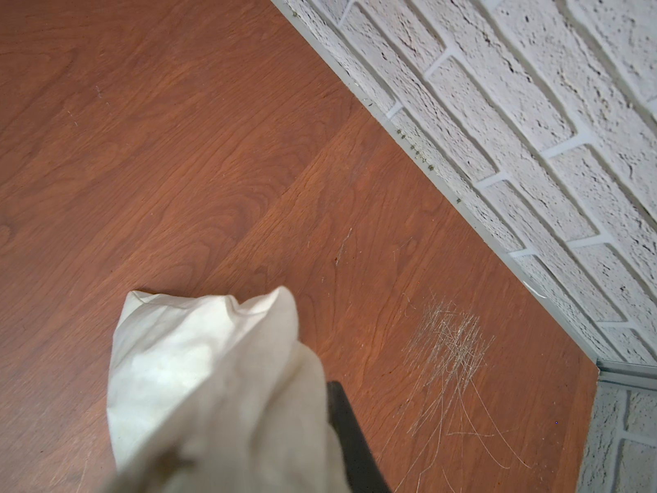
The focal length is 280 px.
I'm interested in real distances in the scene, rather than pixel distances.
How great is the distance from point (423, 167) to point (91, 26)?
17.94 inches

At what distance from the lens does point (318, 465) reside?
0.209ft

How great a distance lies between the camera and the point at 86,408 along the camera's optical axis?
0.745 feet

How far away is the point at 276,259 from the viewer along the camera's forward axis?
1.051 ft

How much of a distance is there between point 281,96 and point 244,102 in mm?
52

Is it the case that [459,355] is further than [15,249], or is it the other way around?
[459,355]

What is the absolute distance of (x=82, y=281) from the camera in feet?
0.791

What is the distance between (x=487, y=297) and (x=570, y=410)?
0.740 feet

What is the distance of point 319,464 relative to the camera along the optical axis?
6.4 centimetres

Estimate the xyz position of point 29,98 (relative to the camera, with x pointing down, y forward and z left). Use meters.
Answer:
(-0.134, 0.249, 0.290)

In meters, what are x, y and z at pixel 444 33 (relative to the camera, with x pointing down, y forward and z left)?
(-0.242, 0.341, -0.141)

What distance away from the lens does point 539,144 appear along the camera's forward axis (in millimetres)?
368

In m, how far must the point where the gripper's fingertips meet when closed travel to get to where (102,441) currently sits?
0.253

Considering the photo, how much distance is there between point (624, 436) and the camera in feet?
1.550

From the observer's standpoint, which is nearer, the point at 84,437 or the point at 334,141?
the point at 84,437

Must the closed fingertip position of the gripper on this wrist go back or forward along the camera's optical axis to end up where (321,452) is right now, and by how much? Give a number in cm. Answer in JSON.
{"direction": "back", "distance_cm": 2.9}

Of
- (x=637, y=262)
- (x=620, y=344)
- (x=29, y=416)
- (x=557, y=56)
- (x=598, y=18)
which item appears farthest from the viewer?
(x=620, y=344)

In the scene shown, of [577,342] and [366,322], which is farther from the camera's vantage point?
[577,342]

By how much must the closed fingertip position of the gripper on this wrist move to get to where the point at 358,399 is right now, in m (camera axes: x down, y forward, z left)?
(0.119, 0.235, -0.039)

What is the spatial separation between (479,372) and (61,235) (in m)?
0.524

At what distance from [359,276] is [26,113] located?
0.381m

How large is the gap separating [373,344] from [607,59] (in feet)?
1.199

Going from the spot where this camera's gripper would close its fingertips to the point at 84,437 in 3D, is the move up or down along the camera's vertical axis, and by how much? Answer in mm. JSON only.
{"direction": "down", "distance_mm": 101}

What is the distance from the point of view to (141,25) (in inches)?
12.08

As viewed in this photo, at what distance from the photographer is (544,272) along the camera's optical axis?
1.639 feet

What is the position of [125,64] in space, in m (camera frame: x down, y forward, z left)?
(-0.188, 0.291, 0.226)

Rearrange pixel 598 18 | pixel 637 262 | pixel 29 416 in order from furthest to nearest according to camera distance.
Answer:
pixel 637 262
pixel 598 18
pixel 29 416
